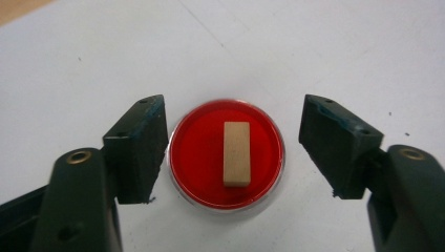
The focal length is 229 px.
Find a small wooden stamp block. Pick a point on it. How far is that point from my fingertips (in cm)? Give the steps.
Where the fingertips would meet: pixel (232, 116), depth ≈ 10.8 cm
Small wooden stamp block: pixel (236, 154), depth ≈ 12.9 cm
Forward = object depth - fingertip depth = 12.9 - 10.8 = 2.1 cm
Right of the fingertips ≈ 0.3 cm
Down from the fingertips ≈ 2.0 cm
Distance = sqrt(forward^2 + right^2 + down^2) = sqrt(2.1^2 + 0.3^2 + 2.0^2) = 2.9 cm
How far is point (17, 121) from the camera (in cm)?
18.4
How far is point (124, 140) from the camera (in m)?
0.074
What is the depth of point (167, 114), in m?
0.181
